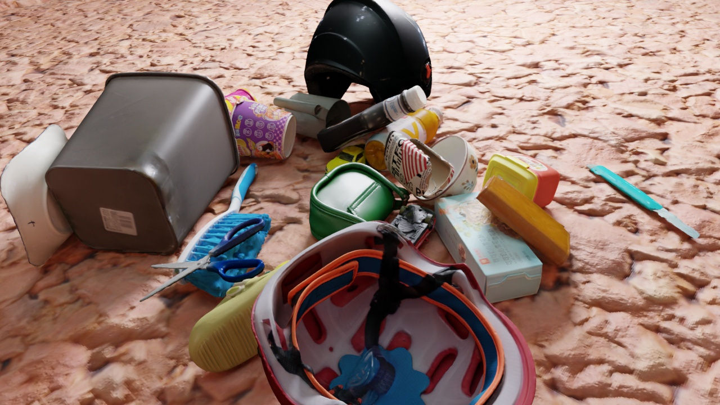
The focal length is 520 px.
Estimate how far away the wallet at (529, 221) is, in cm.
67.8
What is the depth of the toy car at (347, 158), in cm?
89.5
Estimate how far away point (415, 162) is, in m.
0.74
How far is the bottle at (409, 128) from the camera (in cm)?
92.2
